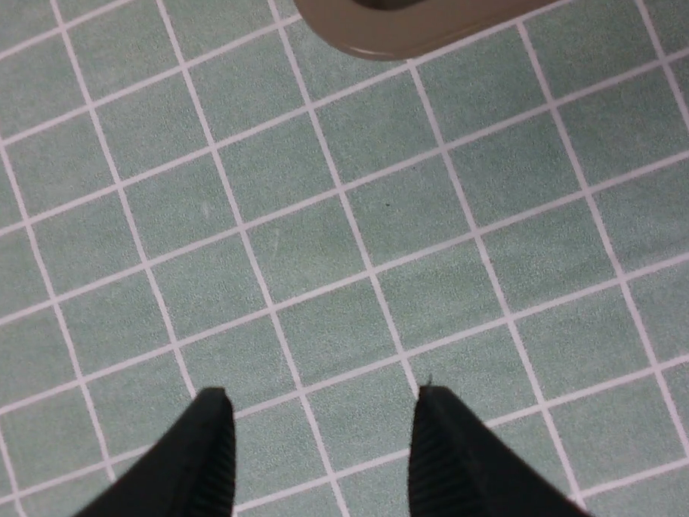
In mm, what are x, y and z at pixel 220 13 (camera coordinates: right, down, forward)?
(-56, -111, 309)

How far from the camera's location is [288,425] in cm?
30.2

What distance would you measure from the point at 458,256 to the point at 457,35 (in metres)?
0.110

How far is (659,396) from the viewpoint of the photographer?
0.291 meters

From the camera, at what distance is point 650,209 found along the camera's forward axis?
0.293 meters

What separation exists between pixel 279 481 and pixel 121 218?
13.9 centimetres

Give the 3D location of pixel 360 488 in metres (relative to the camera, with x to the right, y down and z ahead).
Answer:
(0.007, 0.101, 0.299)

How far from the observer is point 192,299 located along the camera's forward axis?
30.7 centimetres

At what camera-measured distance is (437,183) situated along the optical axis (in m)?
0.300

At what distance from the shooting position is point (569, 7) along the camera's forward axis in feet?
0.976

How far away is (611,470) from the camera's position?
292 millimetres

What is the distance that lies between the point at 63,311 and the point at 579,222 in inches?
9.22

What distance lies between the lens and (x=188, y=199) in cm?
30.9

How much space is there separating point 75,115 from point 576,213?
0.229 metres

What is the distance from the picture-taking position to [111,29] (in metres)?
0.313

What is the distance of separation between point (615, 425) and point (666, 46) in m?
0.159

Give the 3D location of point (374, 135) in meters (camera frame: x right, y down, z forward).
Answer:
(0.013, -0.054, 0.303)

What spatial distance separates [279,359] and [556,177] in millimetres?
143
